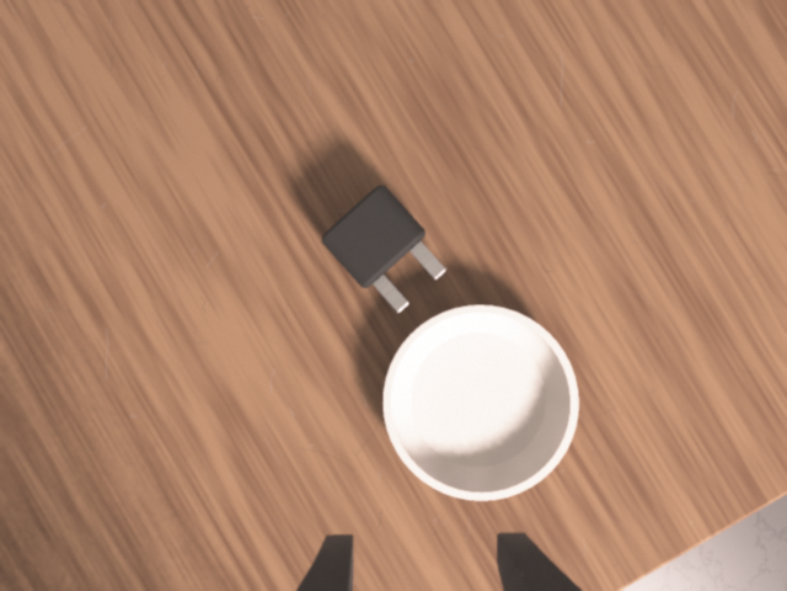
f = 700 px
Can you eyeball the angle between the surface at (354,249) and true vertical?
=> 89°.
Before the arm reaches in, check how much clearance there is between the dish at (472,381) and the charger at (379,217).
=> 11 mm.
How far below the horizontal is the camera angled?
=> 88°.
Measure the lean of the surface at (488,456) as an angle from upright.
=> 90°.
